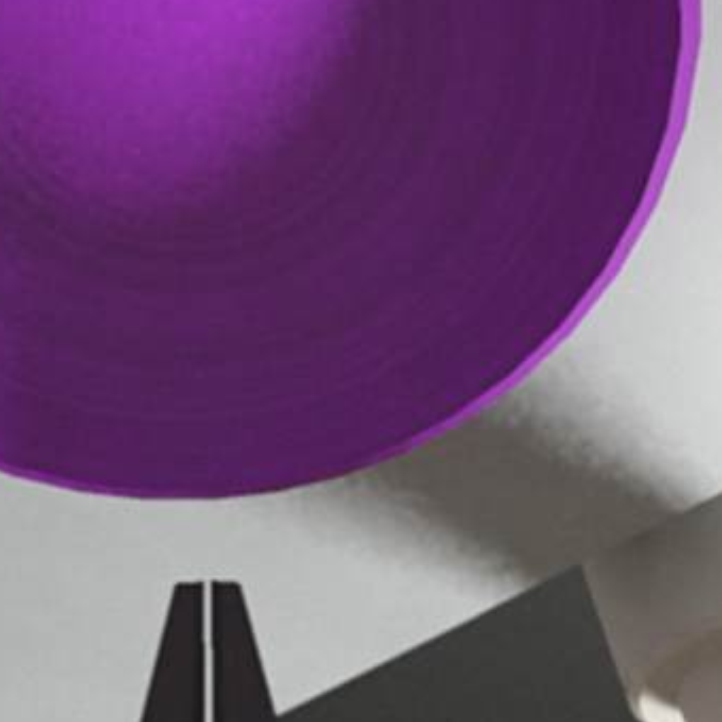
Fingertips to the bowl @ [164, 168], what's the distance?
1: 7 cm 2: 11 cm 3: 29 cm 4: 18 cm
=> 2: 11 cm
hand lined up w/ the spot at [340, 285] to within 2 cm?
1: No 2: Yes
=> 1: No
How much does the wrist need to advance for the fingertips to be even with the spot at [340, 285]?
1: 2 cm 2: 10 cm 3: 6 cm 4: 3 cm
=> 2: 10 cm
